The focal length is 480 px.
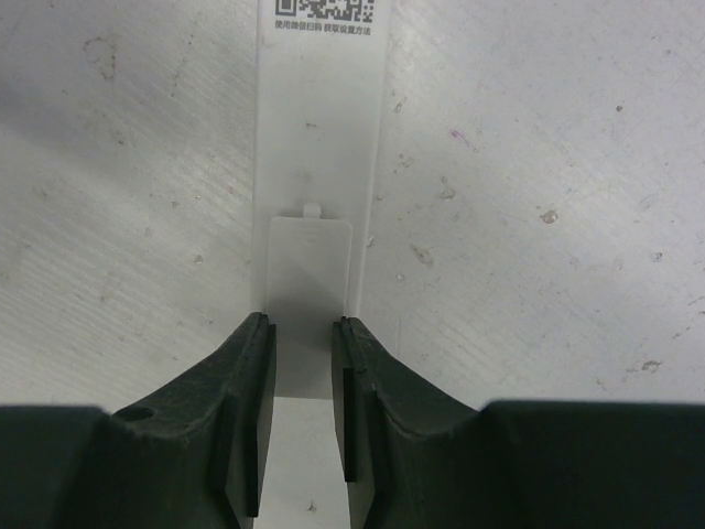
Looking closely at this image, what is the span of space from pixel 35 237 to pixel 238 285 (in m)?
0.073

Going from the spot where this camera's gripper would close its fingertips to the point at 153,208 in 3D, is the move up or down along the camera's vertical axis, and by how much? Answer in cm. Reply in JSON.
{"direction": "up", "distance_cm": 3.7}

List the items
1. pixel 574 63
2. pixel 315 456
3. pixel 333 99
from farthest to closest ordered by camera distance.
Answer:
1. pixel 315 456
2. pixel 574 63
3. pixel 333 99

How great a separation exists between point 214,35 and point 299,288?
80 millimetres

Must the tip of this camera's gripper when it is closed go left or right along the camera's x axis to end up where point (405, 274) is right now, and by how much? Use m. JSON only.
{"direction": "right", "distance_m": 0.034}

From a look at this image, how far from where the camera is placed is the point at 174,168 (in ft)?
0.504

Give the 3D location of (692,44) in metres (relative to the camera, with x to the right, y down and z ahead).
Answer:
(0.103, -0.067, 0.152)

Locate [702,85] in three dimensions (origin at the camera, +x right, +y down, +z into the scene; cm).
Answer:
(10.9, -5.6, 15.7)

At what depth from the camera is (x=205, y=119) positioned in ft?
0.489

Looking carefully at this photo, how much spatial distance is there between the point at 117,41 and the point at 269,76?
53 mm

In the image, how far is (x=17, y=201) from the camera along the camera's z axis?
0.503 ft

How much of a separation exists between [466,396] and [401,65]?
0.413ft

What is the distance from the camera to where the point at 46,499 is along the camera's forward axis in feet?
0.094

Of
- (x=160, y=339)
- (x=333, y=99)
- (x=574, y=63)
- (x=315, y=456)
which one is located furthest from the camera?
(x=315, y=456)

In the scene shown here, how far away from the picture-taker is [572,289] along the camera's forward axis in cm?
18.0

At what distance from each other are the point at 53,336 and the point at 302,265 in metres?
0.108

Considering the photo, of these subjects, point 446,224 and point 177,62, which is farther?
point 446,224

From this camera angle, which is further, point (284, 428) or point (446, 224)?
point (284, 428)

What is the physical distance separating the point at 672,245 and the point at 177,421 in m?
0.178

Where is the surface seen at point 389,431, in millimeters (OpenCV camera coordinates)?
(5, 22, 63)

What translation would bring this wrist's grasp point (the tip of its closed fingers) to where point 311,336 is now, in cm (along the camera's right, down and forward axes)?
(0.3, 0.4, 0.0)

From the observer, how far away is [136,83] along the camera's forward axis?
143 millimetres

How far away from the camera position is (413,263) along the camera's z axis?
0.564 feet

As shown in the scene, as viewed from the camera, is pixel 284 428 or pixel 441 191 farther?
pixel 284 428

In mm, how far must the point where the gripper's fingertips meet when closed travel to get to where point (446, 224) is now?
60

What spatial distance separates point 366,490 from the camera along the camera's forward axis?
0.079 m

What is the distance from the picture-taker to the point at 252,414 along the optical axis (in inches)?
3.90
